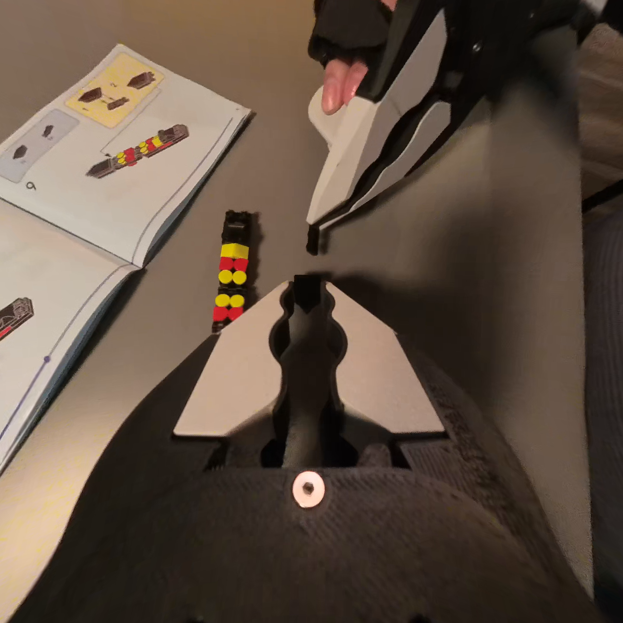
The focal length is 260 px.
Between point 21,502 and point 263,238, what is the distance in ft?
0.601

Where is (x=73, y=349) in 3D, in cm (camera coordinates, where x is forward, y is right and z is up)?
(13.5, -12.3, -2.0)

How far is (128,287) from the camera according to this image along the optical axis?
0.154m

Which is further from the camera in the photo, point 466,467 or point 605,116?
point 605,116

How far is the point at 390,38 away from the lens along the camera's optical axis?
0.108 m

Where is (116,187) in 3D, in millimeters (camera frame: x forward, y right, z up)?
(160, -119, 76)

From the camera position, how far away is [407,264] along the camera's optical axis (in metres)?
0.182

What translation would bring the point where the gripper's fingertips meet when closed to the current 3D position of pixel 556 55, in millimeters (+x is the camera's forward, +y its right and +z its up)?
(95, 231, 227)

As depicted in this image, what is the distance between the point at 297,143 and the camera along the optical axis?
7.49 inches

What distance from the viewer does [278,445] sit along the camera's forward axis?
0.147 metres

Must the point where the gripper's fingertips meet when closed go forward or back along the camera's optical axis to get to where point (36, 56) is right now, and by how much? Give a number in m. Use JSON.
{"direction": "forward", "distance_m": 0.025}

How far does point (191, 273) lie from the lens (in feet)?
0.529

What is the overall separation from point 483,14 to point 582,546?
289mm

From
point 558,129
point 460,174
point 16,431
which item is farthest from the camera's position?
point 558,129

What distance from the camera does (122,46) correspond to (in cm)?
18.6

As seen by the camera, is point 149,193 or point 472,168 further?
point 472,168

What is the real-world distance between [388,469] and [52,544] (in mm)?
176

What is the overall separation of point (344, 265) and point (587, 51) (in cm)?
224.3

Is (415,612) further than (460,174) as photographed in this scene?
No

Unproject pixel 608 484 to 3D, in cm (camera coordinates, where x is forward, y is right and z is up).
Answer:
(16.0, 18.2, -10.6)

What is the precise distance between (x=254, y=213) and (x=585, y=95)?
2.014 m

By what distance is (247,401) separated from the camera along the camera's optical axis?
0.235 ft

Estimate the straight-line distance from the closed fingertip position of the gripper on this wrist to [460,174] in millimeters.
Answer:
157

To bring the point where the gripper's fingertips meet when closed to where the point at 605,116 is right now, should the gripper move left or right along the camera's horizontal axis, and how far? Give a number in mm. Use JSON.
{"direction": "right", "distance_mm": 1410}

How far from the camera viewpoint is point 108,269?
147 millimetres

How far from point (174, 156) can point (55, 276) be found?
0.100m

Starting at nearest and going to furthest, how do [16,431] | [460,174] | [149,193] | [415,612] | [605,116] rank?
[415,612], [16,431], [149,193], [460,174], [605,116]
